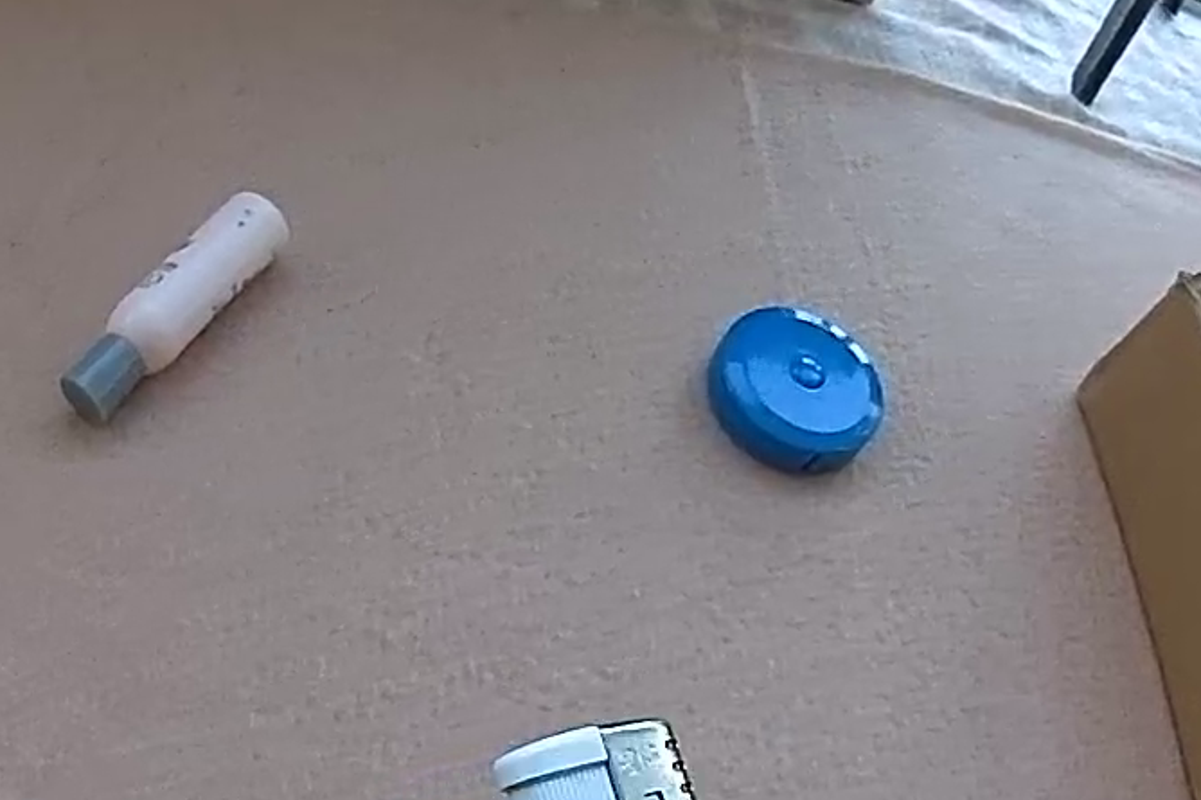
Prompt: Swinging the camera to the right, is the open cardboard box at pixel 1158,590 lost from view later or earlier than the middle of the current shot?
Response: later

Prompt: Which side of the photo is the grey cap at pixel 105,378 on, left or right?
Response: left

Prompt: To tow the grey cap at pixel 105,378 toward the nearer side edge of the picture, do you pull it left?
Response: yes

